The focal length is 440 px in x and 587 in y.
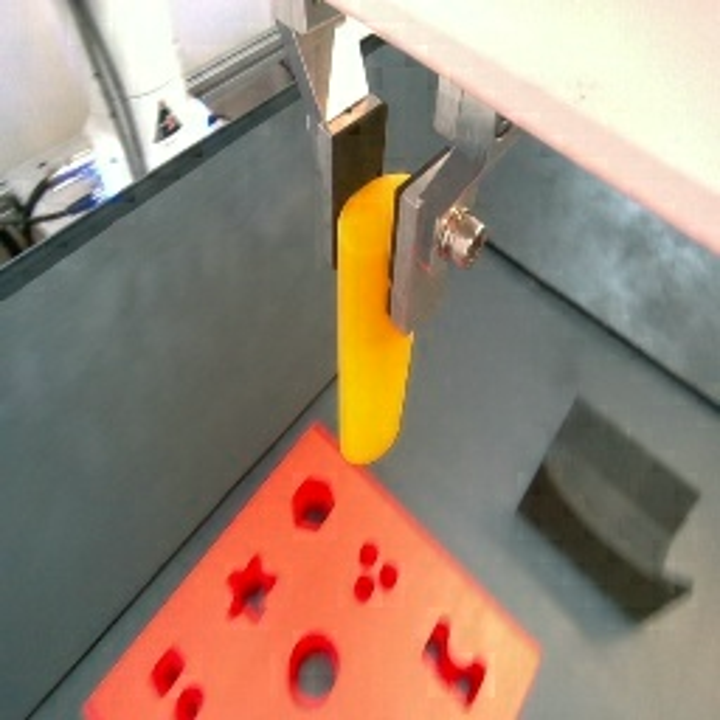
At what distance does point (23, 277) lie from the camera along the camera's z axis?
336 millimetres

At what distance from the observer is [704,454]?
45.3cm

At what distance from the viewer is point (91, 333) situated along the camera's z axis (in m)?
0.36

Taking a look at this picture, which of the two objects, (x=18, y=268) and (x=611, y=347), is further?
(x=611, y=347)

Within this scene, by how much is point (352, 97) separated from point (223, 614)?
301 mm

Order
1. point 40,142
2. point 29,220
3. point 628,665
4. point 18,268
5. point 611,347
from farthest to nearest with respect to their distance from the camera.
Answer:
point 40,142
point 29,220
point 611,347
point 628,665
point 18,268

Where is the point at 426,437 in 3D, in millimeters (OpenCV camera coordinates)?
(78, 58, 462)

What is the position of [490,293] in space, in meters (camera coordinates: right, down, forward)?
(0.177, -0.066, 0.559)

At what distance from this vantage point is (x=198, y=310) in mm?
406

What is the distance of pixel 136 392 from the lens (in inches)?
14.89

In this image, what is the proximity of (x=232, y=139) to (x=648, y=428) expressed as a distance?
487 mm

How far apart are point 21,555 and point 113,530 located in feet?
0.21

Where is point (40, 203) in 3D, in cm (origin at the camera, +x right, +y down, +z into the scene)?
(-41.0, -15.8, 57.6)

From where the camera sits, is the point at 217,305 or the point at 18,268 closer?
the point at 18,268

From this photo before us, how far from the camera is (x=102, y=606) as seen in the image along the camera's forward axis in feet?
1.20

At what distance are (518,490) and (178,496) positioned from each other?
12.79 inches

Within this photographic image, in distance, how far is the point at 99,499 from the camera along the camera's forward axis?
1.196ft

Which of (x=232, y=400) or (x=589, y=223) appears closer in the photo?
(x=232, y=400)

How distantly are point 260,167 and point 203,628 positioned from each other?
1.035ft

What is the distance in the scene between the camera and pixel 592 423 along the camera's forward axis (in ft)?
1.43

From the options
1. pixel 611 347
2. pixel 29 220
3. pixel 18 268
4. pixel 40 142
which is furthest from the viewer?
pixel 40 142

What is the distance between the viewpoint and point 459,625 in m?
0.33

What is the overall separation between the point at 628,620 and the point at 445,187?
40.0 centimetres
